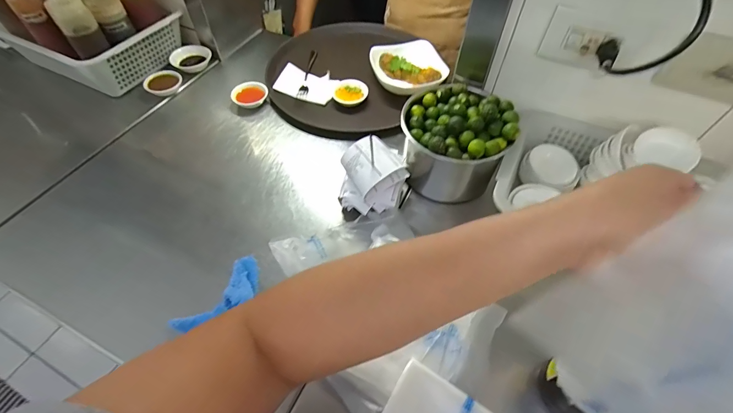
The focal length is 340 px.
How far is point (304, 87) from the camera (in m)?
0.78
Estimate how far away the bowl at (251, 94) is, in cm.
73.4
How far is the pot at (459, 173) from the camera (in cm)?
57.1
